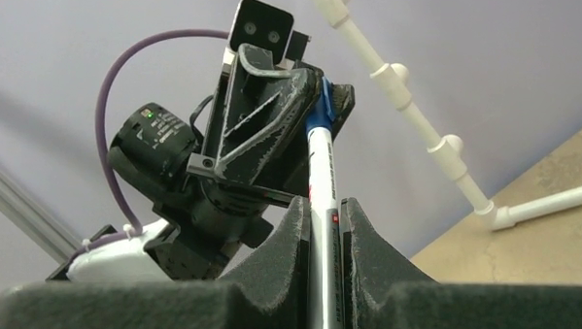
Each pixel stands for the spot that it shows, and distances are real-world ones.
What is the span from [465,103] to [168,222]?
1.832ft

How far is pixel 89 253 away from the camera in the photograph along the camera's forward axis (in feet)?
1.569

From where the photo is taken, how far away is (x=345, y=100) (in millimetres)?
187

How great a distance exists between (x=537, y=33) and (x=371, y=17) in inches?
11.79

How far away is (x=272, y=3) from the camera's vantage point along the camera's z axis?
0.676m

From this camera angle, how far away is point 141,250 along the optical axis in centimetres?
40.6

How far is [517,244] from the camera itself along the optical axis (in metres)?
0.609

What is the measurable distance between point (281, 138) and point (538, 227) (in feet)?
1.856

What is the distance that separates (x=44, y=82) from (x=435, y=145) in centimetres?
61.9

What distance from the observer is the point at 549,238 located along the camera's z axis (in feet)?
1.884

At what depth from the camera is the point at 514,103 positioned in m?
0.724

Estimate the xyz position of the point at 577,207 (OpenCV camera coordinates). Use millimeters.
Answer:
(424, 63, 582)

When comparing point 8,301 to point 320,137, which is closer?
point 8,301

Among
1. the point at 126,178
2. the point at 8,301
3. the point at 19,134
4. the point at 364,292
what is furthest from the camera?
the point at 19,134

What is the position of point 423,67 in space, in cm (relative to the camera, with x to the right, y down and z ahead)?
(22.6, -16.6, 70.2)

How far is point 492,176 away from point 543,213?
0.541ft

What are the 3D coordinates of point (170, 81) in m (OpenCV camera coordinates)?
(-0.193, -0.136, 0.703)

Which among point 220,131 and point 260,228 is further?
point 260,228

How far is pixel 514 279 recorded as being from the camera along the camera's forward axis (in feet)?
1.847

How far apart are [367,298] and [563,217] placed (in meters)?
0.651

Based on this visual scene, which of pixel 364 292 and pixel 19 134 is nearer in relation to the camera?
pixel 364 292

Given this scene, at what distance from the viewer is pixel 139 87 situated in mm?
704

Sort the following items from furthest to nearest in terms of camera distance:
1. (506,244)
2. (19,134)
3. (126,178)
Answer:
(19,134)
(506,244)
(126,178)
